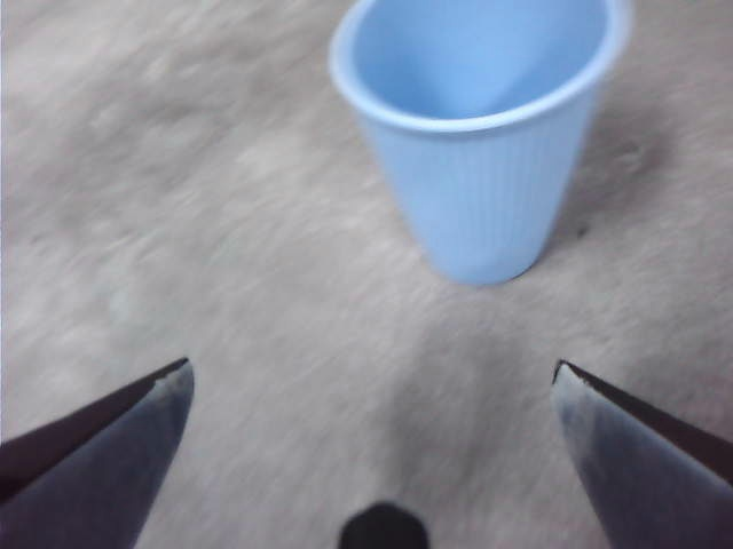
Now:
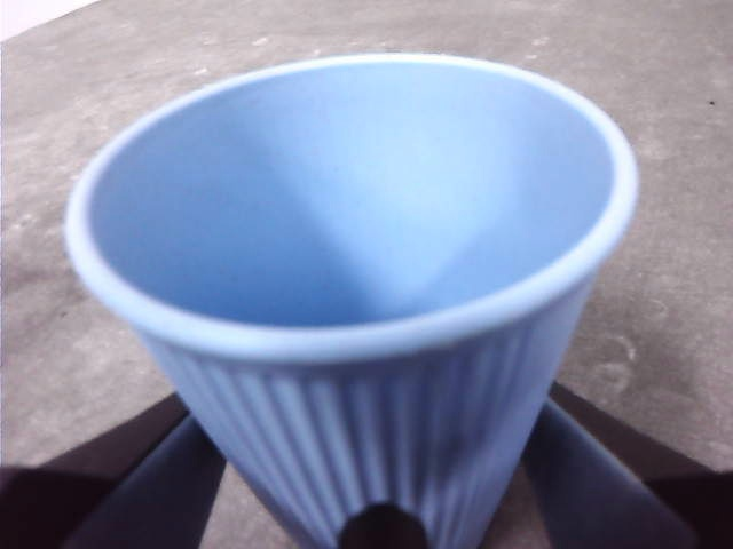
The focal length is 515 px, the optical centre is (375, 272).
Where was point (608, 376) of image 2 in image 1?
[625, 163]
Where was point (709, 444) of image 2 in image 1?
[685, 202]
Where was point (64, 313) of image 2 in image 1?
[221, 138]
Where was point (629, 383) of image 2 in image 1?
[638, 167]
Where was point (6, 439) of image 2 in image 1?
[214, 219]
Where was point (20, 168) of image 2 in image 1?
[128, 20]
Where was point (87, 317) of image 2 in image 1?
[240, 140]
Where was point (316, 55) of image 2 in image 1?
out of view
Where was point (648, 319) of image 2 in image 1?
[658, 125]
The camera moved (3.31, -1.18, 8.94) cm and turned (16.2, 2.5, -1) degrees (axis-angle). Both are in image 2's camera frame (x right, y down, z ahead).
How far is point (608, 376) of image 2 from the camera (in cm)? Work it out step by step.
Match in image 1: (625, 163)
Lens distortion: small
Without the rotation = (625, 163) rotated by (-16.2, -2.5, 1) degrees = (594, 315)
Parallax in y = 315 - 376 = -61 px
Pixels from centre = 315 - 272 = 43 px
Depth = (focal length * move down - pixels from centre * move ahead) / parallax = (515 * (-1.18) - 43 * 8.94) / (-61) = (-607.7 - 384.42) / (-61) = -992.12 / (-61) = 16.3 cm
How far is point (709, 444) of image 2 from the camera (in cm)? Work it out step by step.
Match in image 1: (685, 202)
Lens distortion: small
Without the rotation = (685, 202) rotated by (-16.2, -2.5, 1) degrees = (656, 354)
Parallax in y = 354 - 444 = -90 px
Pixels from centre = 354 - 272 = 82 px
Depth = (focal length * move down - pixels from centre * move ahead) / parallax = (515 * (-1.18) - 82 * 8.94) / (-90) = (-607.7 - 733.08) / (-90) = -1340.78 / (-90) = 14.9 cm
